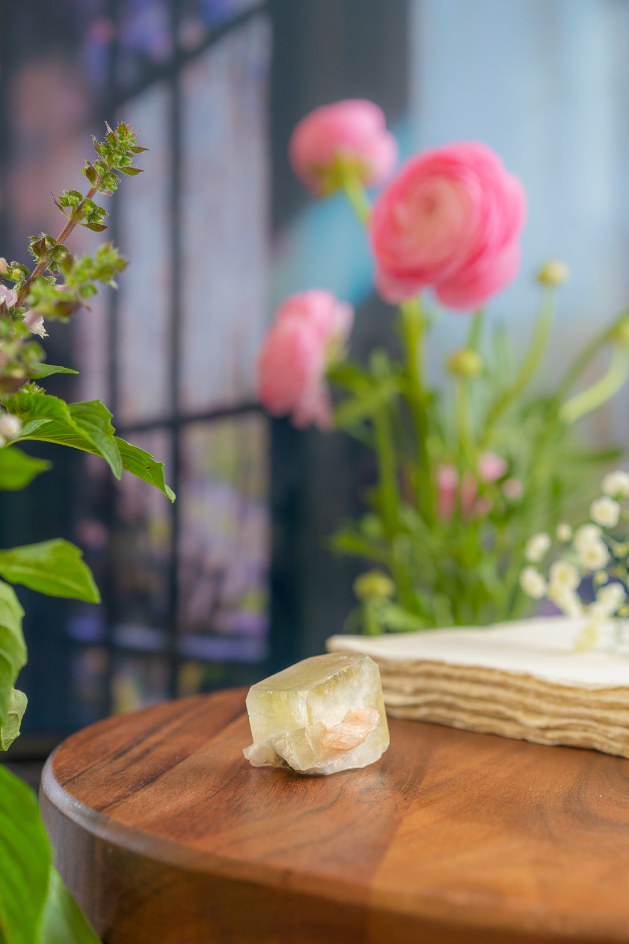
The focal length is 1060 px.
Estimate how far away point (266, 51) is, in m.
0.531
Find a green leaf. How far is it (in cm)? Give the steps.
Position in the image: (84, 433)
Opposite edges: (9, 397), (173, 492)
Span in pixels = sqrt((173 - 9)^2 + (492 - 397)^2) = 190 px
Physical span: about 3.7 cm
Depth = focal length * physical span / span in pixels = 1060 * 3.7 / 190 = 20.6 cm
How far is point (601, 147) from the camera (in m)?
0.534
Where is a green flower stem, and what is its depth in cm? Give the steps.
Position in the image: (417, 397)
Opposite edges: (411, 300), (428, 522)
Span in pixels = sqrt((428 - 411)^2 + (522 - 300)^2) = 223 px
Physical span: about 9.1 cm
Depth = focal length * physical span / span in pixels = 1060 * 9.1 / 223 = 43.3 cm
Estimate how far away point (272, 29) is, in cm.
53.0
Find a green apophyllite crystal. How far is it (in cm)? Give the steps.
Position in the image: (320, 715)
Opposite edges: (252, 734), (382, 700)
Span in pixels = sqrt((382 - 252)^2 + (734 - 700)^2) = 134 px
Physical span: about 2.9 cm
Depth = focal length * physical span / span in pixels = 1060 * 2.9 / 134 = 22.9 cm
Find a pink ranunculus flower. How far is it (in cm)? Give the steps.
Position in the image: (448, 226)
Opposite edges: (399, 301), (495, 154)
Span in pixels = sqrt((495 - 399)^2 + (301 - 154)^2) = 176 px
Physical span: about 6.4 cm
Depth = focal length * physical span / span in pixels = 1060 * 6.4 / 176 = 38.5 cm
